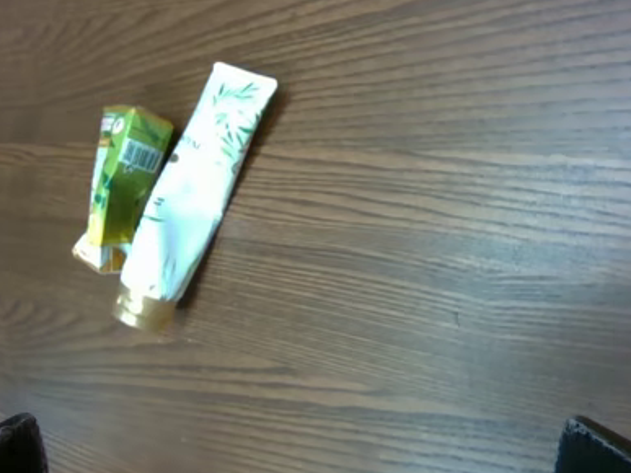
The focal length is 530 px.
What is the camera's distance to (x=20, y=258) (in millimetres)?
535

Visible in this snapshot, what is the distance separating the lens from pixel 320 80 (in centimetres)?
39.4

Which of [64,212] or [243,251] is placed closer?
[243,251]

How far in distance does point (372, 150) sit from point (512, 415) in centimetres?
19.5

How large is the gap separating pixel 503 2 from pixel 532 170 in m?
0.109

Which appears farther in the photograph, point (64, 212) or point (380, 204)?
point (64, 212)

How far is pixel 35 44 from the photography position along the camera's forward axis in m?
0.539

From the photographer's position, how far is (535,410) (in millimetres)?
321

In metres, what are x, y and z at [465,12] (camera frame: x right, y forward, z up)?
(0.098, 0.351, 0.146)

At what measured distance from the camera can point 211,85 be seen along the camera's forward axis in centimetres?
40.9

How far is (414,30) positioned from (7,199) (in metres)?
0.446

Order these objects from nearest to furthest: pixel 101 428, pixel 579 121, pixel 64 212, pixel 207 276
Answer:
pixel 579 121
pixel 207 276
pixel 101 428
pixel 64 212

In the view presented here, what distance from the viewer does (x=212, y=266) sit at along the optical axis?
0.429 metres

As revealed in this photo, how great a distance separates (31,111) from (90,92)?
86 mm

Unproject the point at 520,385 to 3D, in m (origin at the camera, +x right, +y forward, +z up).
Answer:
(0.126, 0.325, -0.092)

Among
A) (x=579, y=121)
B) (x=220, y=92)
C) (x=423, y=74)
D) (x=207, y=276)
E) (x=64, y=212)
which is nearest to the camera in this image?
(x=579, y=121)

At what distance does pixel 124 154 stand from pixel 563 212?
311 millimetres

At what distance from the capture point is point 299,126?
400mm

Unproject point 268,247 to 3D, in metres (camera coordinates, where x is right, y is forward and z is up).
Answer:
(-0.037, 0.407, -0.008)

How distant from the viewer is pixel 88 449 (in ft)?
1.583

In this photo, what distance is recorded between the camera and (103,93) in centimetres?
49.2

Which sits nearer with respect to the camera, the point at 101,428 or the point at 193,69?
the point at 193,69

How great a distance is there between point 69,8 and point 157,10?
0.119 metres
